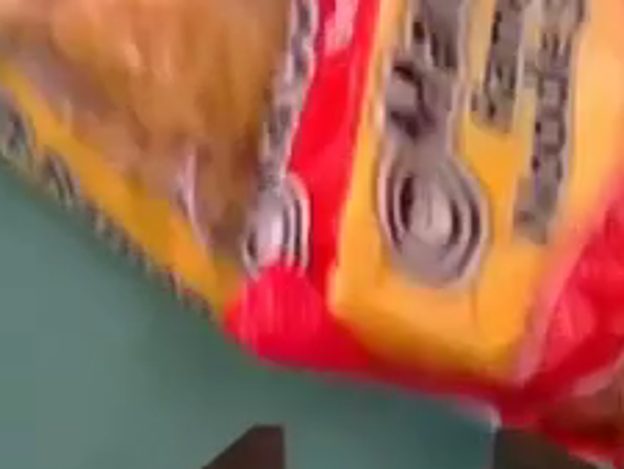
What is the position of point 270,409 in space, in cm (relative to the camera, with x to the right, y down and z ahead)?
(-0.7, 3.1, 15.7)

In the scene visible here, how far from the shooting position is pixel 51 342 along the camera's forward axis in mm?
149

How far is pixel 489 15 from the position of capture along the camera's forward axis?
0.14m

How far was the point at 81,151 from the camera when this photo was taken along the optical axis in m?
0.13

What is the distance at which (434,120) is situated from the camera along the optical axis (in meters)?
0.13

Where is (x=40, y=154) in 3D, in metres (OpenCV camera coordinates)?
(-0.041, -0.012, 0.137)

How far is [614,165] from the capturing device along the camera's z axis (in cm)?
14.3

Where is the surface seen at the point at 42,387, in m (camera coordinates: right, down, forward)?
(-0.045, 0.025, 0.147)

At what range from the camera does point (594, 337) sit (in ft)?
0.43

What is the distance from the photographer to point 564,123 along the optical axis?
141 millimetres

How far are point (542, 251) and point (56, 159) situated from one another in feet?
0.24

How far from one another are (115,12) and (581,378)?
0.09 metres

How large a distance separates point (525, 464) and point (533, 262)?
45 mm

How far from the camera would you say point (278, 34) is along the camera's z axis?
0.14 meters

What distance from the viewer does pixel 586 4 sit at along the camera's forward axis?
14.8cm

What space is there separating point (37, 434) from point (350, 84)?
0.08 metres

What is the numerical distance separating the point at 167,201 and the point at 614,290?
2.70 inches

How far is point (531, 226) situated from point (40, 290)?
0.08m
